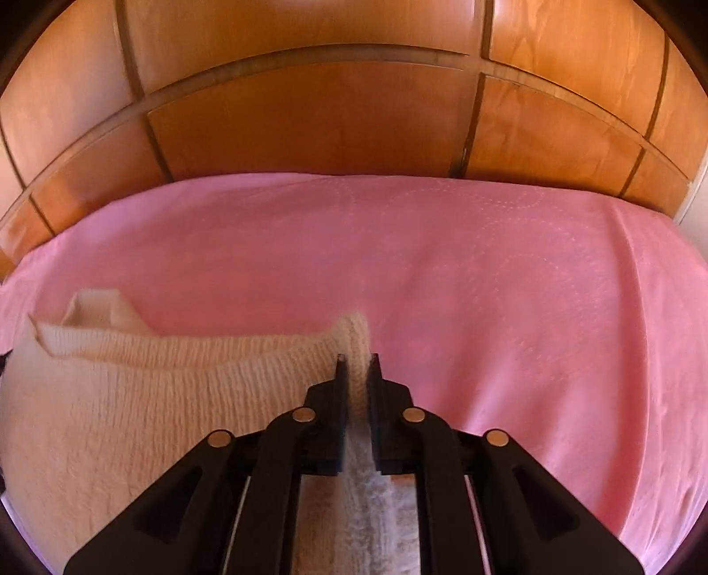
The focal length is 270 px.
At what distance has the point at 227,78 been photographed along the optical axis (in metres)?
0.203

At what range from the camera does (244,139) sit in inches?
10.89

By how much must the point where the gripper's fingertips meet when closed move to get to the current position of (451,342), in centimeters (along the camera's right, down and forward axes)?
(6.3, -0.8, 3.4)

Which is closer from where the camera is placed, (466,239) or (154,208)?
(466,239)

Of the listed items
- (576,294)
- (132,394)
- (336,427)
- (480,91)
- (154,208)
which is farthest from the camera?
(154,208)

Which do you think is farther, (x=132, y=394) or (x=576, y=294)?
(x=576, y=294)

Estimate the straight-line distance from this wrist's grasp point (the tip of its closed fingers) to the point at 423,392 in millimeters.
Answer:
47

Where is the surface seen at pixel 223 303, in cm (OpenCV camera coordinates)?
(-9.6, 0.5, 19.2)

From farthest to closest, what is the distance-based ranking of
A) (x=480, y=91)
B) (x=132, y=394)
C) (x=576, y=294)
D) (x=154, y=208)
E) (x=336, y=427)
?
(x=154, y=208) → (x=480, y=91) → (x=576, y=294) → (x=132, y=394) → (x=336, y=427)

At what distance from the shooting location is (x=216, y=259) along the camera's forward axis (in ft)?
0.716

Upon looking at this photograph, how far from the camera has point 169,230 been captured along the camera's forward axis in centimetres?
25.2

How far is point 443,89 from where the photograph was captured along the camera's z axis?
8.82 inches

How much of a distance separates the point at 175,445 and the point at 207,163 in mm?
335

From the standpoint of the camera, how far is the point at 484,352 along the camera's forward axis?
0.513ft

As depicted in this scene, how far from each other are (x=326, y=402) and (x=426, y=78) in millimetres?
312

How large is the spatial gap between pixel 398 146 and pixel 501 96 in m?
0.150

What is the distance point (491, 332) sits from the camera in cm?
16.4

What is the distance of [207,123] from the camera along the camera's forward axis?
0.248 metres

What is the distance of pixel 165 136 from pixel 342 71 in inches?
9.33

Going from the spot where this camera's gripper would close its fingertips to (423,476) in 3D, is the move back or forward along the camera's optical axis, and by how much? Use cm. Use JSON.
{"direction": "back", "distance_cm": 7.6}

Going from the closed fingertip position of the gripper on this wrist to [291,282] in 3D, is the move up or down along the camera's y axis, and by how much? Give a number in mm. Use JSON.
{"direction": "up", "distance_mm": 47}

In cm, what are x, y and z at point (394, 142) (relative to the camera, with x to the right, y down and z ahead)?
(5.4, -18.7, 29.0)

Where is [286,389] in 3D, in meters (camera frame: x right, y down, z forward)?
(-0.032, 0.047, 0.129)

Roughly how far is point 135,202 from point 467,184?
17.26 inches

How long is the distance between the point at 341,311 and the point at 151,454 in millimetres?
153

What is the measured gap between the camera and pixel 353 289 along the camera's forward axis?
19.3 centimetres

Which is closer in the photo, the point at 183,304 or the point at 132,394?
the point at 132,394
